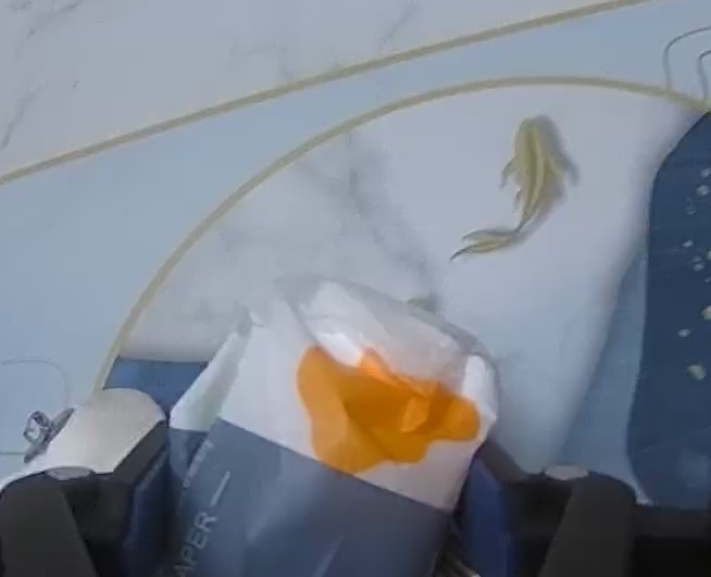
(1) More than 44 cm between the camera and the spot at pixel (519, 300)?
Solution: No.
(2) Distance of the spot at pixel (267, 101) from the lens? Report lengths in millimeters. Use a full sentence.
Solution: In camera coordinates, the spot at pixel (267, 101) has a depth of 260 mm.
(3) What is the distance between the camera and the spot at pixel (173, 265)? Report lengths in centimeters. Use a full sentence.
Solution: The camera sees the spot at pixel (173, 265) at a depth of 24 cm.
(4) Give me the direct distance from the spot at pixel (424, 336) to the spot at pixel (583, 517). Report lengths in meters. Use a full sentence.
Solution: The distance from the spot at pixel (424, 336) to the spot at pixel (583, 517) is 0.05 m.
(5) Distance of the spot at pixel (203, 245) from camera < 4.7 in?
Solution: No.
